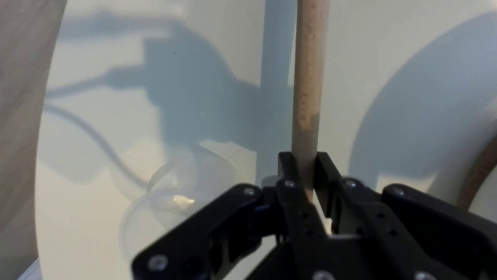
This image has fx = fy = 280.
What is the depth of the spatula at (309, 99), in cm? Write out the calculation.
Actual size ≈ 1.4 cm
Edges: (293, 98), (321, 100)
Size in the image = √((321 - 293)² + (100 - 98)²) = 28 px
Depth = focal length · actual size / size in the image = 280 · 1.4 / 28 = 14.0 cm
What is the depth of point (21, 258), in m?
1.240
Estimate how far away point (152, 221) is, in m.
0.232
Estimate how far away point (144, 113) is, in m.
0.201
